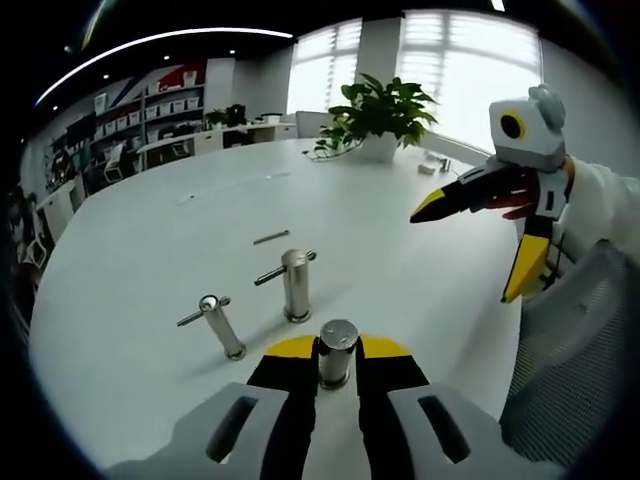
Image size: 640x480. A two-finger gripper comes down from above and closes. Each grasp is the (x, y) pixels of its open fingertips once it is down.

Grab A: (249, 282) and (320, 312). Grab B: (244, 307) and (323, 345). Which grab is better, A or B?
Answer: A

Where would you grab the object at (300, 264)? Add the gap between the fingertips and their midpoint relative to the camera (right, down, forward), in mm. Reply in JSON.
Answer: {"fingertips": [[247, 317], [321, 268]], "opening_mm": 78, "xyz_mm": [-36, 37, 160]}

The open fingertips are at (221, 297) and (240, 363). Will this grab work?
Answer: Yes

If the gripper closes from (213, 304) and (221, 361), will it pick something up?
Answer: Yes

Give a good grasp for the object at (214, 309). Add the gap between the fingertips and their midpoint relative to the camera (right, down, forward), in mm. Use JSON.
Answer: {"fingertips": [[186, 362], [253, 314]], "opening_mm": 63, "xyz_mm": [-76, 64, 117]}

